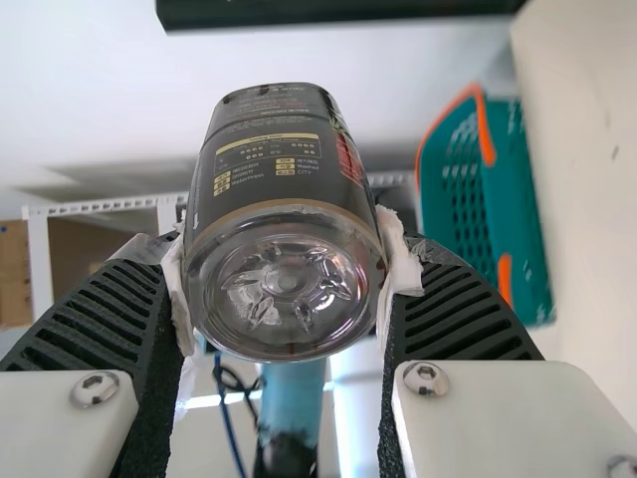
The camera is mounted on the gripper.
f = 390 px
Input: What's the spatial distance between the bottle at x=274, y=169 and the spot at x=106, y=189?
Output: 142.0 cm
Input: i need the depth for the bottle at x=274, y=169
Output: 10.4 cm
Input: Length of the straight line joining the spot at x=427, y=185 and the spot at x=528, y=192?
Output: 27.6 cm
